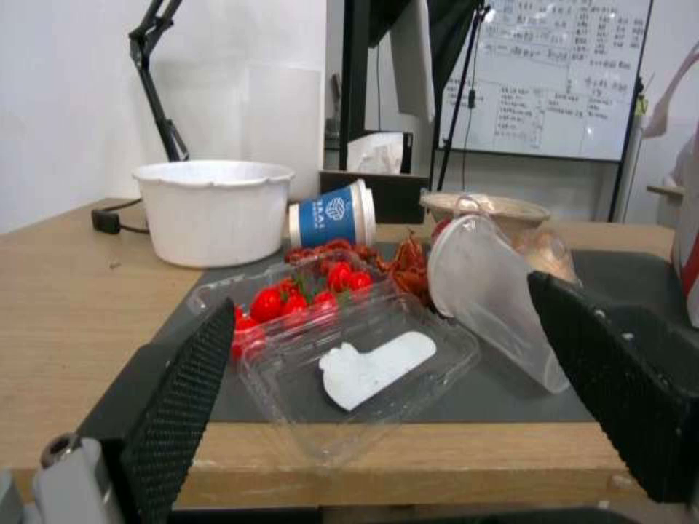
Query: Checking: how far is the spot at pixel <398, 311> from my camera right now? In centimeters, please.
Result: 36.5 cm
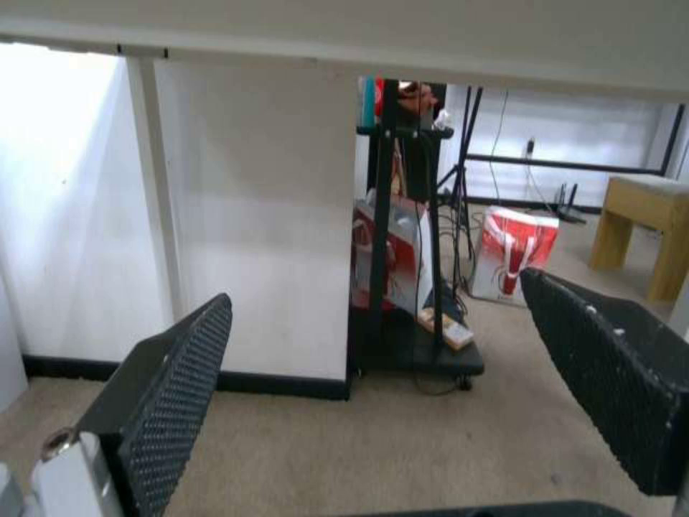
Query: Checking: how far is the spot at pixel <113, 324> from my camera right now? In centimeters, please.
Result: 95.4 cm
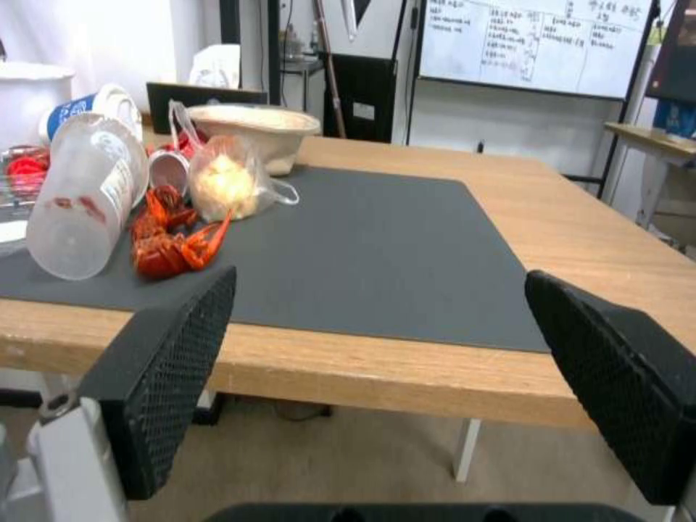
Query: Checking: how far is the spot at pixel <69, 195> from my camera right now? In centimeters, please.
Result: 27.2 cm
